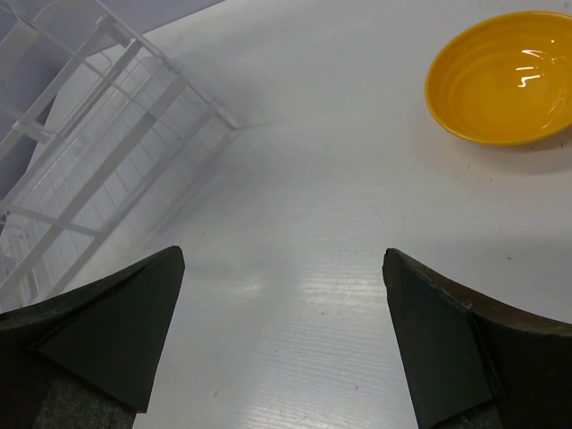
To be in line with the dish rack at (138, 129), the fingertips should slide 6.6 in left.
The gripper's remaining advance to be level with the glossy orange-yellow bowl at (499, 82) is 8.4 in.
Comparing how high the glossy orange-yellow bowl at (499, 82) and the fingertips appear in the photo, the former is higher.
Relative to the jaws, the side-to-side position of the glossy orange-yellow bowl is 7.5 in right.
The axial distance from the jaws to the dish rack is 9.3 in.
